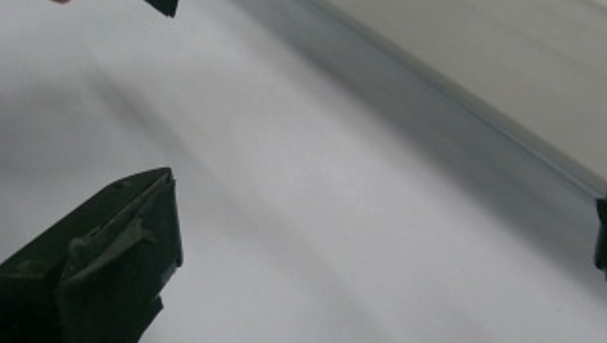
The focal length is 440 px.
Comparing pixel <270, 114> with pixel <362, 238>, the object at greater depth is pixel <270, 114>.
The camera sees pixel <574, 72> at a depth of 23.7 cm.
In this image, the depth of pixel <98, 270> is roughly 6.7 cm.
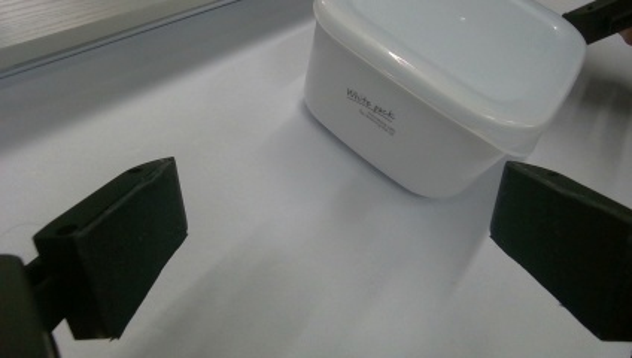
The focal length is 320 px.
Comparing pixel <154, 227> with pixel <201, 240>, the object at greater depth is pixel <201, 240>.
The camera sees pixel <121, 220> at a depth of 6.6 cm.
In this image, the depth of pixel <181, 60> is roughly 19.2 cm.
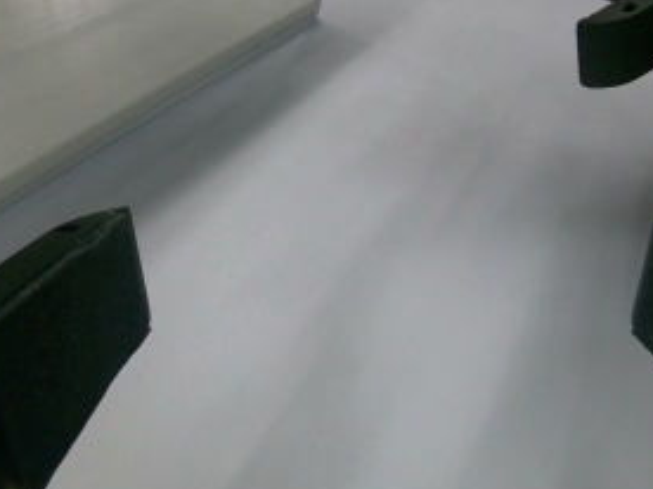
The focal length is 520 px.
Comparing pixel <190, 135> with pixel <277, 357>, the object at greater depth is pixel <190, 135>.
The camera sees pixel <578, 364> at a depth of 19.8 cm.
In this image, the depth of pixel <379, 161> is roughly 26.3 cm.
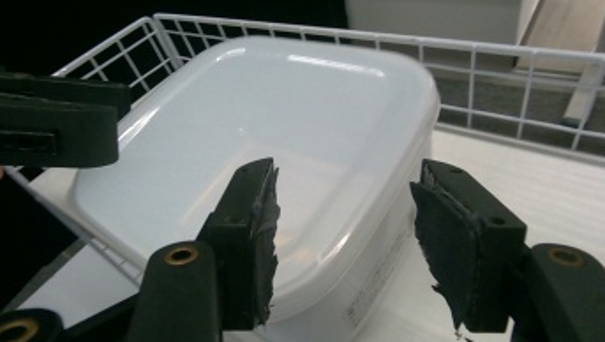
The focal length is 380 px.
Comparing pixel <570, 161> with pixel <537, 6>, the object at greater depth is pixel <537, 6>.
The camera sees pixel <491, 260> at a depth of 6.7 cm.
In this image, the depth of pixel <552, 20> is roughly 161.9 cm.
